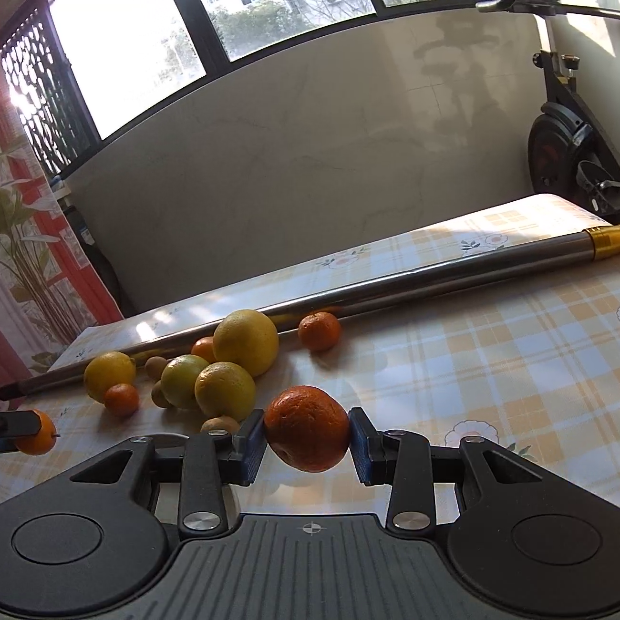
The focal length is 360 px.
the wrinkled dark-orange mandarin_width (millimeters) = 33
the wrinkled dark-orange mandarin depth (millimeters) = 120
